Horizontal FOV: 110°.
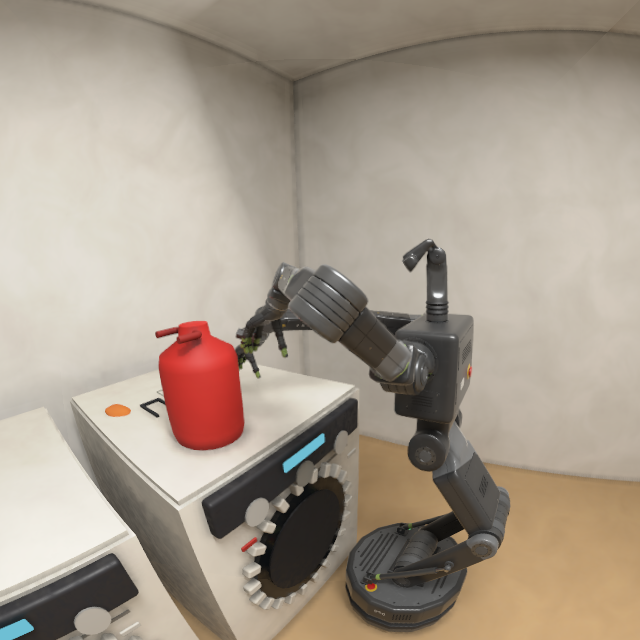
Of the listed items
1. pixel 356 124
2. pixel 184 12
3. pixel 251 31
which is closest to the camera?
pixel 184 12

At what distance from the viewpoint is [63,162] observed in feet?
3.663

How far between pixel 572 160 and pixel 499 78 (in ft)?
2.314

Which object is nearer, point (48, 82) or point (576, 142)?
point (48, 82)

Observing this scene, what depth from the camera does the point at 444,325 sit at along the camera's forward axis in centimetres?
84.2

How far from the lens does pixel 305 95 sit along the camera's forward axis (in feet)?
7.677

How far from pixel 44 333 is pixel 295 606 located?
164.4 cm

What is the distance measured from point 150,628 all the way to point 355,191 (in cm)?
257.4

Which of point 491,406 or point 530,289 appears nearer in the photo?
point 530,289

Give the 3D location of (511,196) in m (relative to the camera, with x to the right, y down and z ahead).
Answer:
(1.166, -0.752, 1.700)

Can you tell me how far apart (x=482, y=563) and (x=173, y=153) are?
278.4cm

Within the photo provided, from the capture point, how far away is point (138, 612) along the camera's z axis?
49.0 centimetres

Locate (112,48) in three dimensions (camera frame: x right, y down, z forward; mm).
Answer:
(-1132, -1481, 1127)

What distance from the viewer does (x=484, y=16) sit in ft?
4.187

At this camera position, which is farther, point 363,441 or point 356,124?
point 363,441

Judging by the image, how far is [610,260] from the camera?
1412mm

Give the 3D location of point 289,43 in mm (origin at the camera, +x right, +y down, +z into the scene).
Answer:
(-215, -1949, 1773)

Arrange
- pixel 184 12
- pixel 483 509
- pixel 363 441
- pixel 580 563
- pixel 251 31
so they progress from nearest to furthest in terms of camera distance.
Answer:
pixel 483 509 → pixel 580 563 → pixel 184 12 → pixel 251 31 → pixel 363 441

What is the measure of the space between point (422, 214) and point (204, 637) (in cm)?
262.9

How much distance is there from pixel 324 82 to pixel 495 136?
4.684 feet

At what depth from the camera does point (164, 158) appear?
5.200 ft

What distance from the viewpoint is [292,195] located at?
254.4 cm

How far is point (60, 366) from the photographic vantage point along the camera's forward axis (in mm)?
1229
